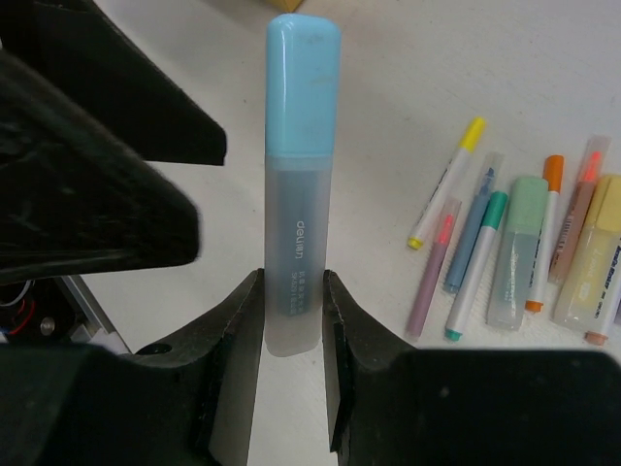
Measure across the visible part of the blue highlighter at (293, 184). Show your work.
Real span: about 2.2 cm
Edge pixels: (265, 184), (330, 185)
Apparent span = sqrt((330 - 265)^2 + (185 - 184)^2) = 65 px
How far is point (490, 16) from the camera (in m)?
0.34
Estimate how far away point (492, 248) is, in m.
0.30
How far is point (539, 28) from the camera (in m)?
0.32
